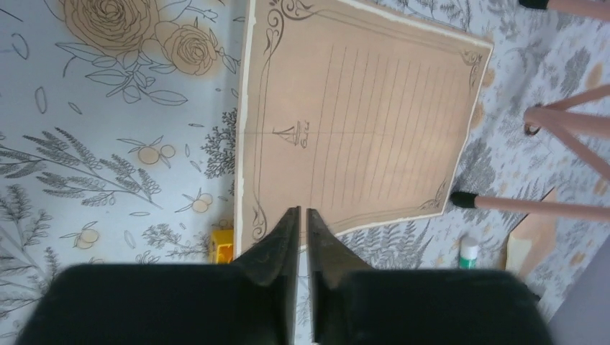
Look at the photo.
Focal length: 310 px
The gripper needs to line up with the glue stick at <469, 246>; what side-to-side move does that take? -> right by 8.1 inches
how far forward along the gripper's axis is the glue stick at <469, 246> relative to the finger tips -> around 3.8 inches
